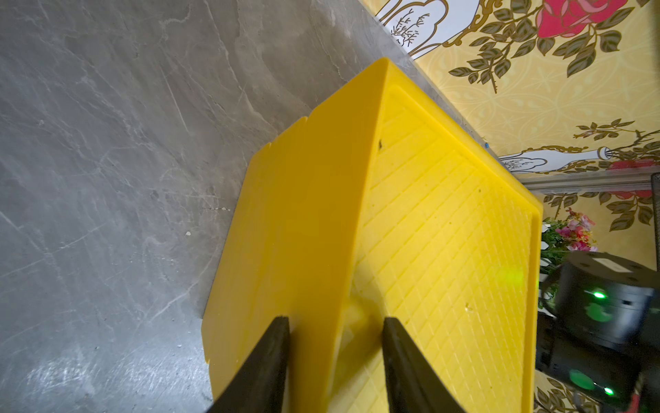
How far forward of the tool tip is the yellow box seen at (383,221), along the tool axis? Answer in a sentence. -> Moving straight along its axis, the tool tip reaches the level of the yellow box seen at (383,221) after 0.9 inches.
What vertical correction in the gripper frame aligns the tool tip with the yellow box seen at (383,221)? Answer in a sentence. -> In the gripper's frame, the vertical correction needed to align with the yellow box seen at (383,221) is 1.4 inches up.
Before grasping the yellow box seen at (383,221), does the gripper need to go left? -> no
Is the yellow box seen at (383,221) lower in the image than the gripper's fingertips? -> No.
